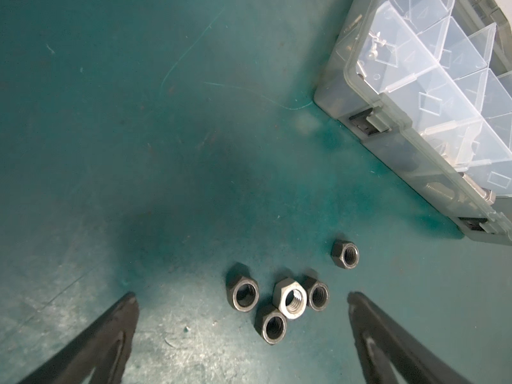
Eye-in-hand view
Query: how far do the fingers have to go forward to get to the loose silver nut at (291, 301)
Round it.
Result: ~5cm
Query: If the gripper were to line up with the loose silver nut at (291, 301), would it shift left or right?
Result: right
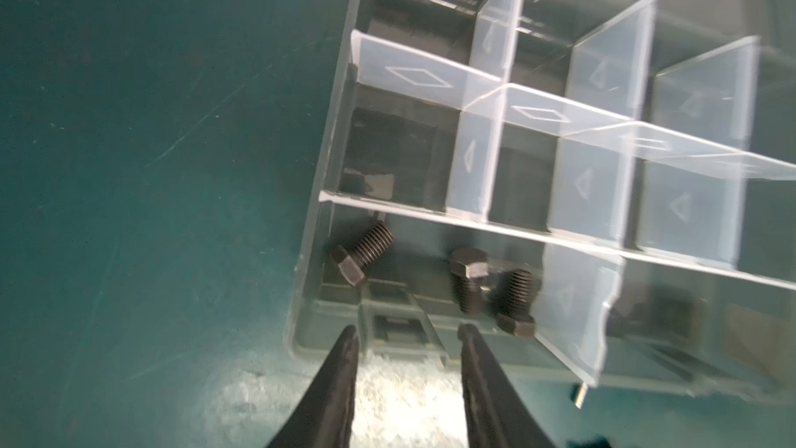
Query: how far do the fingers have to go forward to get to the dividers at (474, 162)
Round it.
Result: ~8cm
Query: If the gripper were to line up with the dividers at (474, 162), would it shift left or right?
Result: right
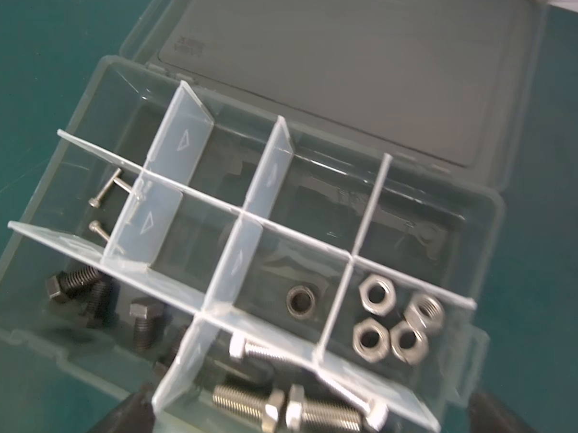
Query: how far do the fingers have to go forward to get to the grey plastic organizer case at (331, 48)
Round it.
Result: ~25cm
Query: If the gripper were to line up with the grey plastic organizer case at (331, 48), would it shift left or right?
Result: right
